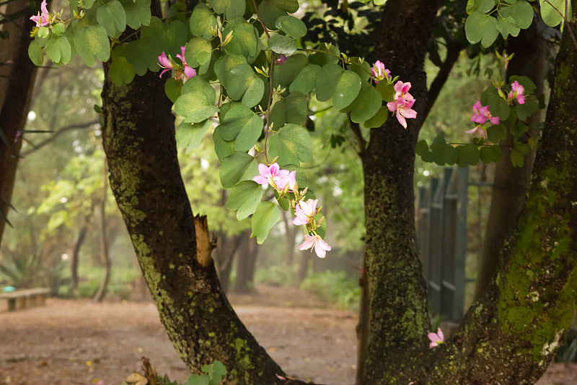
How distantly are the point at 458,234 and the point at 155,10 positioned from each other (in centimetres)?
512

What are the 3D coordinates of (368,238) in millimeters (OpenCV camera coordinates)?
(389, 225, 2719)

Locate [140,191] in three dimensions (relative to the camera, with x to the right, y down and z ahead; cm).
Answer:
(-61, -1, 228)

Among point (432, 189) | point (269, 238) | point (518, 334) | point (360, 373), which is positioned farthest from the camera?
point (269, 238)

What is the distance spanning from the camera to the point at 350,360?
7324 millimetres

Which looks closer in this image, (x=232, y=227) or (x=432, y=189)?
(x=432, y=189)

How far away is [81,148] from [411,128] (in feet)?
59.3

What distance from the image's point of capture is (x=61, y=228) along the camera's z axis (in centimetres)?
2109

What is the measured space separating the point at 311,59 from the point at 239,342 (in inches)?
50.8

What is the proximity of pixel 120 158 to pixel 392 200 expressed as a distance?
127 centimetres

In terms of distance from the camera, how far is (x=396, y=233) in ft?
8.70

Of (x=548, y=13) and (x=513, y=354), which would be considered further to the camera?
(x=513, y=354)

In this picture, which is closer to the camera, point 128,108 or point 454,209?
point 128,108

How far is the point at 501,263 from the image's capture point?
184 centimetres

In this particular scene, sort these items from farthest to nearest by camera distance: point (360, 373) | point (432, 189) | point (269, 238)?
point (269, 238)
point (432, 189)
point (360, 373)

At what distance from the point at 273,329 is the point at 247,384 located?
7.67 metres

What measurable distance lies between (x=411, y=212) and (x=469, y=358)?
3.31 feet

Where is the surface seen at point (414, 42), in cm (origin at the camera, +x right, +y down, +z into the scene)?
(63, -75, 277)

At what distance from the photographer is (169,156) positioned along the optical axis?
2.35 m

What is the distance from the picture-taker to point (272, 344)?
27.3ft

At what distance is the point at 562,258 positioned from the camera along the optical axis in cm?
165

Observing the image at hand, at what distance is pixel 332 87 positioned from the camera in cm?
130

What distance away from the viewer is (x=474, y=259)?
1034 centimetres
